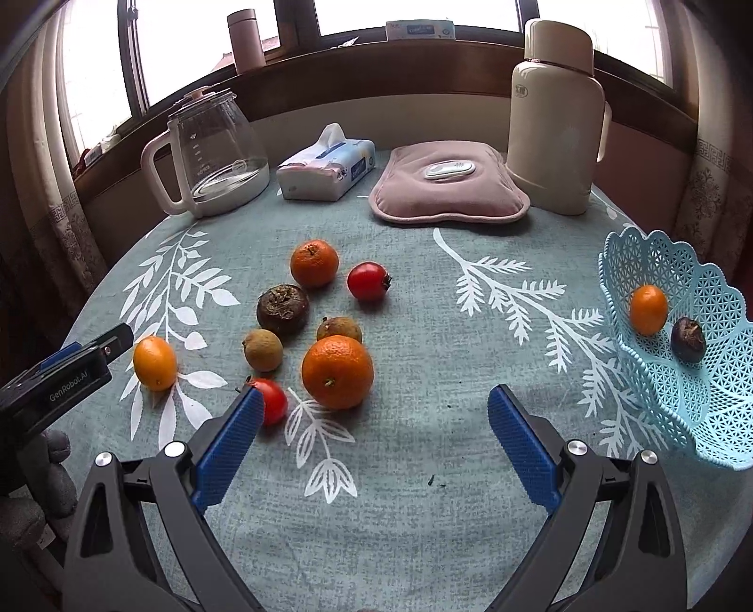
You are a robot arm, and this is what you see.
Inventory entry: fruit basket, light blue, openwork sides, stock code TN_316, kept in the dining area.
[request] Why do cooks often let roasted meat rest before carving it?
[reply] Resting helps the meat hold on to its juices when it is cut.
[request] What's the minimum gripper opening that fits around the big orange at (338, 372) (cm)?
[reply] That'd be about 3.9 cm.
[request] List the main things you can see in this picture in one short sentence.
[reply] There are fruits, small tomatoes, a blue basket, a glass kettle, a pack of tissues, a pink cushion-like pad, a cream flask and a gripper on or around a table.
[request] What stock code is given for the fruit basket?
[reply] The code is TN_316.
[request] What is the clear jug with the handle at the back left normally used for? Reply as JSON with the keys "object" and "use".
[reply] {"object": "glass kettle", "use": "heating and pouring water"}
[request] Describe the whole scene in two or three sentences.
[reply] A round-edged table by a window is covered with a grey-green cloth that has a white leaf pattern. Assorted fruits and small tomatoes are spread over it, with a light blue openwork basket on the right and household items at the back. The dark jaws of a gripper with blue pads reach in from the bottom.
